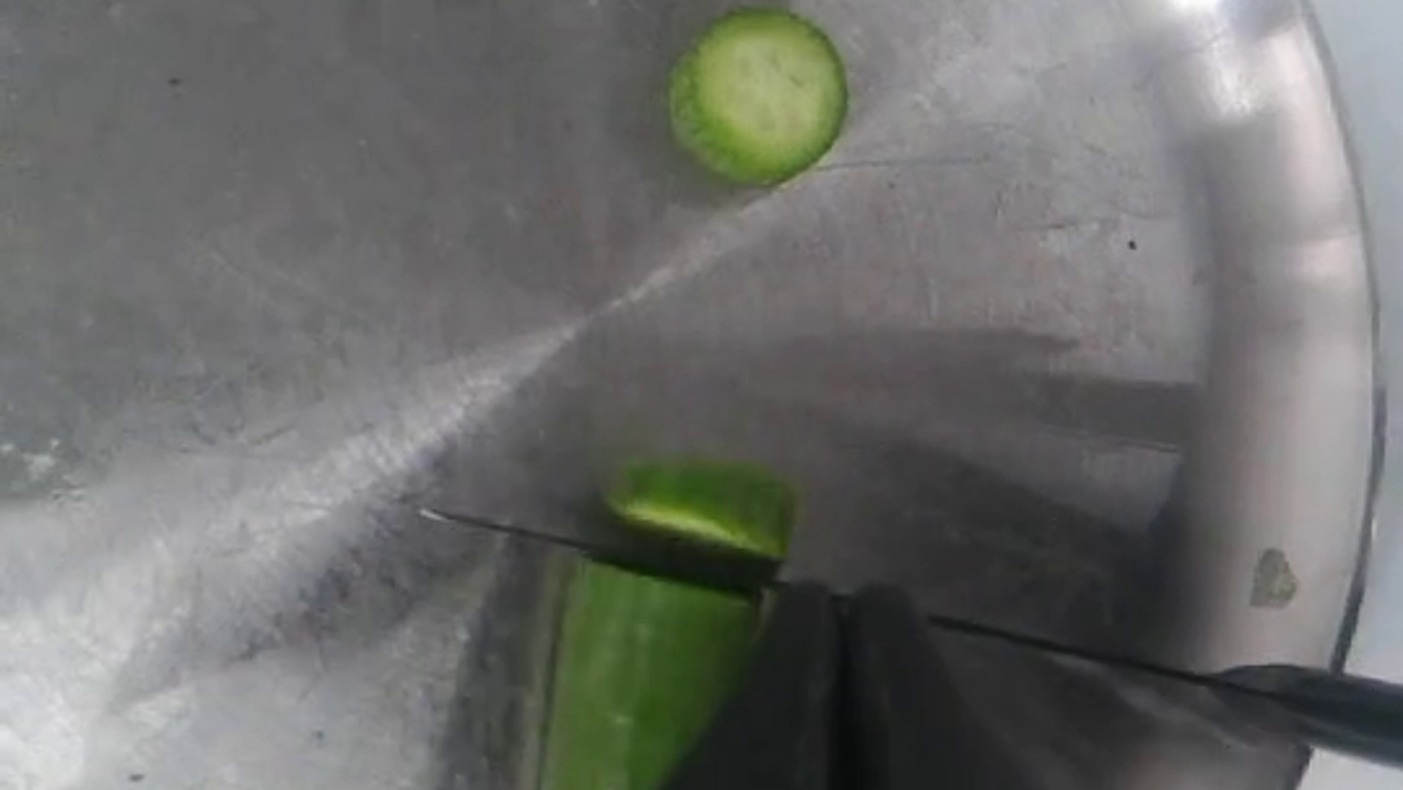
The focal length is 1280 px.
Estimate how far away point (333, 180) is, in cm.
16.4
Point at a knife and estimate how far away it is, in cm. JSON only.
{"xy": [1092, 663], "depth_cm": 19.3}
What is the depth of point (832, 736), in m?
0.090
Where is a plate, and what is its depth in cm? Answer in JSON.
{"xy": [1300, 370], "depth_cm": 21.6}
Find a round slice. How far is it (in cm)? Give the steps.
Pixel: (759, 94)
Edge pixels: (698, 36), (820, 157)
Size in pixels = sqrt((820 - 698)^2 + (157 - 36)^2) = 172 px
Actual size ≈ 2.4 cm
Distance from the camera = focal length * actual size / size in pixels = 1280 * 2.4 / 172 = 17.9 cm
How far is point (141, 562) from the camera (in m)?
0.152
